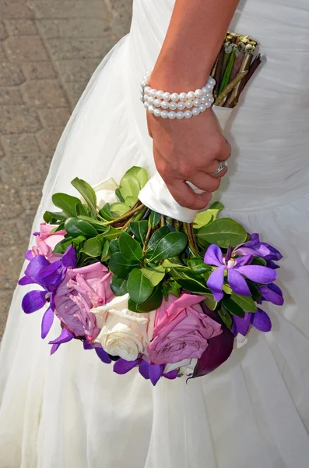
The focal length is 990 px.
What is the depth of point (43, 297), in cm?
96.9
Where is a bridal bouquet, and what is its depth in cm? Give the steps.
Location: (148, 281)
Endpoints: (29, 251), (281, 303)
Apparent span = √((281 - 29)² + (303 - 251)²) = 257 px
Physical span ≈ 24.2 cm
Distance = focal length · physical span / apparent span = 990 · 24.2 / 257 = 93.2 cm
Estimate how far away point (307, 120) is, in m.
0.997
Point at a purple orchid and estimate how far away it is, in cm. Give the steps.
Location: (46, 282)
Endpoints: (42, 338), (69, 246)
Apparent span = √((69 - 42)² + (338 - 246)²) = 96 px
Physical span ≈ 9.1 cm
Distance = focal length · physical span / apparent span = 990 · 9.1 / 96 = 93.8 cm
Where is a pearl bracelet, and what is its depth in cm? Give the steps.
Location: (177, 101)
Endpoints: (141, 100), (213, 101)
Apparent span = √((213 - 141)² + (101 - 100)²) = 72 px
Physical span ≈ 6.4 cm
Distance = focal length · physical span / apparent span = 990 · 6.4 / 72 = 88.0 cm
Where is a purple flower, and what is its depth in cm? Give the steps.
Location: (234, 272)
Endpoints: (205, 262), (275, 280)
Apparent span = √((275 - 205)² + (280 - 262)²) = 72 px
Physical span ≈ 6.5 cm
Distance = focal length · physical span / apparent span = 990 · 6.5 / 72 = 89.4 cm
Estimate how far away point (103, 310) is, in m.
0.917
